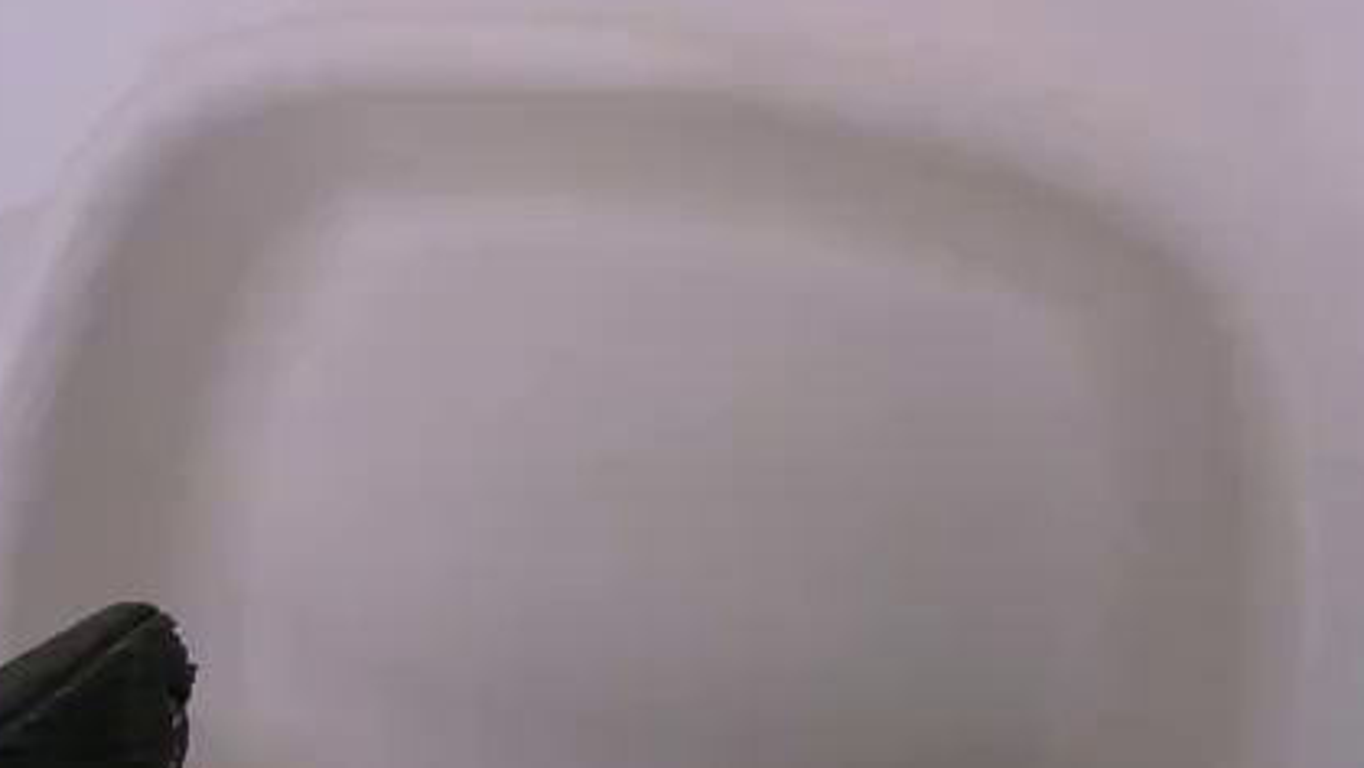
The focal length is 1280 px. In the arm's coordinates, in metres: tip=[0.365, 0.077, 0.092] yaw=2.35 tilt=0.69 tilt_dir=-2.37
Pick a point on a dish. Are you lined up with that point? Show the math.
Dish: pixel (655, 222)
Going straight down, the gripper lands at: (799, 587)
Gap right in the picture: about -0.024 m
Gap up in the picture: about 0.062 m
Picture right, in the arm's axes = (cos(yaw), sin(yaw)) = (cos(2.35), sin(2.35)) = (-0.703, 0.711)
Picture up, in the arm's axes = (-sin(yaw), cos(yaw)) = (-0.711, -0.703)
Move = gap right * picture right + gap up * picture up = -0.024 * (-0.703, 0.711) + 0.062 * (-0.711, -0.703) = (-0.027, -0.061) m
New position = tip + move = (0.365, 0.077) + (-0.027, -0.061) = (0.338, 0.016) m
Length of the move = sqrt((-0.027)^2 + (-0.061)^2) = 0.067 m
Lined up (within 0.02 m)? 0.067 >= 0.02, so no
